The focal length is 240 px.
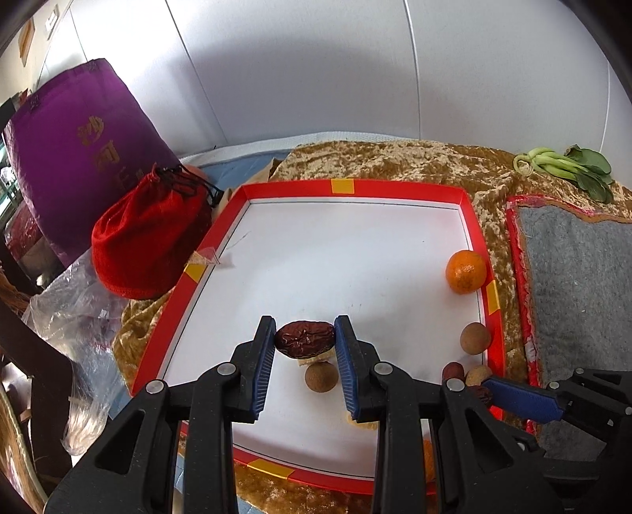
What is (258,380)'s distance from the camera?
0.076 m

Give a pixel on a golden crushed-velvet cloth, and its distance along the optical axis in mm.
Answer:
(415, 162), 283 mm

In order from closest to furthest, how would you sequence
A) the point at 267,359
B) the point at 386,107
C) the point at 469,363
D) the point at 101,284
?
the point at 267,359, the point at 469,363, the point at 101,284, the point at 386,107

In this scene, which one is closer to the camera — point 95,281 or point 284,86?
point 95,281

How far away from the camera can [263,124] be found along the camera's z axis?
1.350ft

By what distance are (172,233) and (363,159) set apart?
0.850 ft

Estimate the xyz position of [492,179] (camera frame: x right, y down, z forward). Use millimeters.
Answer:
(243, -104, 230)

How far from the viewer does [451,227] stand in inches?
8.28

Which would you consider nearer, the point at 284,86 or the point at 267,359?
the point at 267,359

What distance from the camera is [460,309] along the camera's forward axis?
15.9 centimetres

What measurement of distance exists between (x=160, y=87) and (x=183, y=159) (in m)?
0.198

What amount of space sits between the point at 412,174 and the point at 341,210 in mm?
109

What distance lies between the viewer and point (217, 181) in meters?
0.397

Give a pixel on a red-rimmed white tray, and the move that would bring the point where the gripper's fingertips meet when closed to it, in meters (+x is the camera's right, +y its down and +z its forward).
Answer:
[395,186], offset (0.098, -0.113, 0.107)

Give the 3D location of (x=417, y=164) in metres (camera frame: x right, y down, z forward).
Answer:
(0.151, -0.127, 0.280)

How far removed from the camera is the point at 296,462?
0.118 metres

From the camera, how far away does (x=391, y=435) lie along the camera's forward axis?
1.90 inches

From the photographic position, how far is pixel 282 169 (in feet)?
1.041

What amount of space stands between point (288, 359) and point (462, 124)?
0.401m
